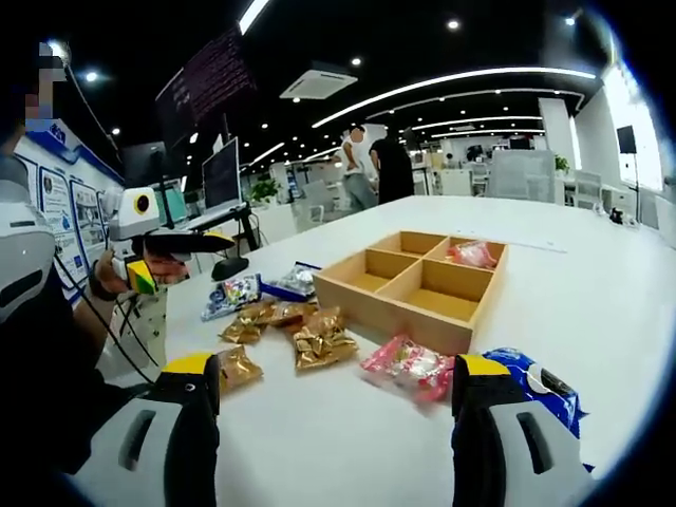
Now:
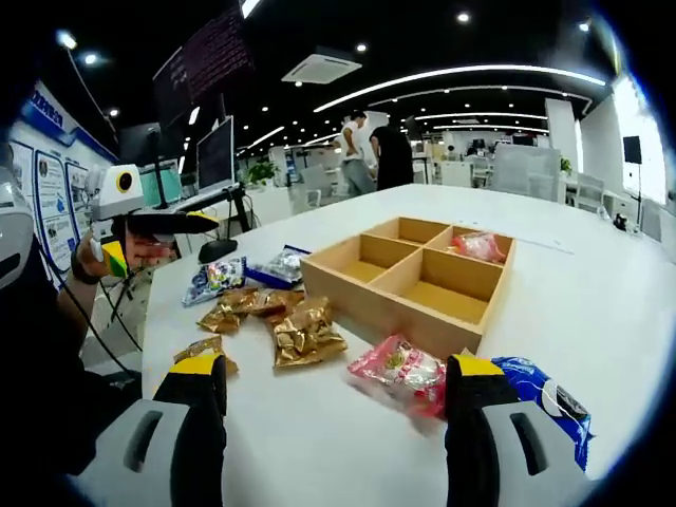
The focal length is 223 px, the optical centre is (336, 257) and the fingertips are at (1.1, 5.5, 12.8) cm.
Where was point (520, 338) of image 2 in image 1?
[512, 334]
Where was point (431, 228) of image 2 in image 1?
[430, 240]
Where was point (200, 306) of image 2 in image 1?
[219, 320]
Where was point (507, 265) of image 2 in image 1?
[498, 269]
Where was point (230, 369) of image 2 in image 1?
[255, 373]
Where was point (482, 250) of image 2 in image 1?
[475, 258]
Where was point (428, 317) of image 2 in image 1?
[427, 318]
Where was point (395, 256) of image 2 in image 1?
[398, 267]
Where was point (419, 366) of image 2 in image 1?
[421, 358]
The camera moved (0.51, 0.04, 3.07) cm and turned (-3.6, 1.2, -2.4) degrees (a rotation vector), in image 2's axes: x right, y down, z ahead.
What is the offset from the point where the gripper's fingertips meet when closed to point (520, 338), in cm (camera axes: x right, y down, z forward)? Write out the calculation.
In image 1: (512, 334)
Lens distortion: too large to triangulate
Depth by eye: about 14.1 cm
Right of the camera: about 16.7 cm
Down from the camera: about 7.4 cm
From the fingertips = (right, down, depth) - fingertips = (16.7, 7.4, 14.1) - (1.1, 5.5, 12.8) = (15.6, 1.9, 1.3) cm
Between the fingers? no
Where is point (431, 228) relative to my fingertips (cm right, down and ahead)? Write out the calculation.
In image 1: (430, 240)
Lens distortion: small
Corrected for the turn = (430, 240) rotated by (3.6, -1.2, 2.4) degrees = (426, 230)
Parallax in x = 426 - 431 = -5 px, too small to triangulate
Depth by eye: about 32.9 cm
Right of the camera: about 15.1 cm
Down from the camera: about -4.6 cm
From the fingertips = (right, down, depth) - fingertips = (15.1, -4.6, 32.9) - (1.1, 5.5, 12.8) = (14.0, -10.1, 20.1) cm
Between the fingers? no
